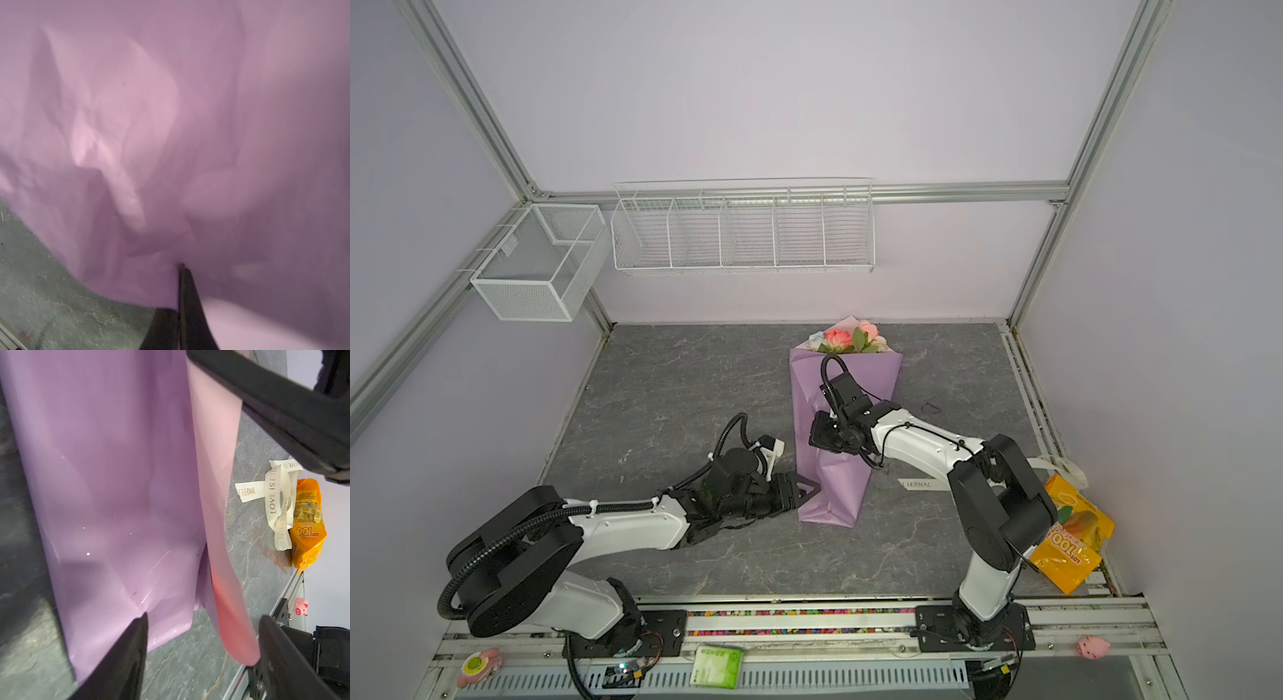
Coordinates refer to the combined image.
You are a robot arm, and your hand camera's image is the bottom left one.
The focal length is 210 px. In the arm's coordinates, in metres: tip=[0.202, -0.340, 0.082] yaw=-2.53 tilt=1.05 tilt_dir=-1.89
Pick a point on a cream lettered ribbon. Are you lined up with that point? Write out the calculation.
Cream lettered ribbon: at (277, 500)
Going straight down, the gripper lands at: (117, 604)
Gap right in the picture ≈ 0.282 m
Gap up in the picture ≈ 0.083 m
Picture right, in the arm's axes = (cos(yaw), sin(yaw)) = (cos(-2.53), sin(-2.53)) = (-0.819, -0.574)
Picture up, in the arm's axes = (-sin(yaw), cos(yaw)) = (0.574, -0.819)
Move = gap right · picture right + gap up · picture up = 0.282 · (-0.819, -0.574) + 0.083 · (0.574, -0.819) = (-0.183, -0.230) m
New position = tip + move = (0.202, -0.340) + (-0.183, -0.230) = (0.019, -0.570) m
Distance to move = √((-0.183)² + (-0.230)²) = 0.294 m
Lined up (within 0.02 m)? 0.294 ≥ 0.02, so no
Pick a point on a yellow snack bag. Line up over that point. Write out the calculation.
Yellow snack bag: at (307, 522)
Going straight down, the gripper lands at: (117, 604)
Gap right in the picture ≈ 0.425 m
Gap up in the picture ≈ 0.050 m
Picture right, in the arm's axes = (cos(yaw), sin(yaw)) = (cos(-2.53), sin(-2.53)) = (-0.819, -0.574)
Picture up, in the arm's axes = (-sin(yaw), cos(yaw)) = (0.574, -0.819)
Move = gap right · picture right + gap up · picture up = 0.425 · (-0.819, -0.574) + 0.050 · (0.574, -0.819) = (-0.319, -0.285) m
New position = tip + move = (0.202, -0.340) + (-0.319, -0.285) = (-0.117, -0.625) m
Distance to move = √((-0.319)² + (-0.285)²) = 0.428 m
Lined up before moving (within 0.02 m)? 0.428 ≥ 0.02, so no
